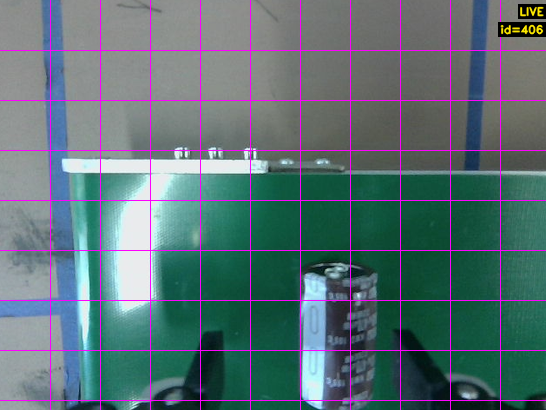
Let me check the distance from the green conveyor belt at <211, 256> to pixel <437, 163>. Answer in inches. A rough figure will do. They're about 6 inches apart.
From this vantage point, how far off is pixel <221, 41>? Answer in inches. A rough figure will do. 9 inches.
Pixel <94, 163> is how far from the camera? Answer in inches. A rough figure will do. Around 6 inches.
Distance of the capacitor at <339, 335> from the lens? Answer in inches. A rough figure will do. Roughly 6 inches.
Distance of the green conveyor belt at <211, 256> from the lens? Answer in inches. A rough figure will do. The green conveyor belt at <211, 256> sits about 7 inches away.
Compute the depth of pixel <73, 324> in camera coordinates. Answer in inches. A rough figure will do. Around 9 inches.
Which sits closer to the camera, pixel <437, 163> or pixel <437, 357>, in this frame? It looks like pixel <437, 357> is nearer.
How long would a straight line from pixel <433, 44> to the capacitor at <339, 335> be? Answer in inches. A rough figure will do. The distance is about 7 inches.
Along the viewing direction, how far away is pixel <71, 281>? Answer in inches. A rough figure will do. About 9 inches.
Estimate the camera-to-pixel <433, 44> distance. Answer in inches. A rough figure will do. Looks like 9 inches.
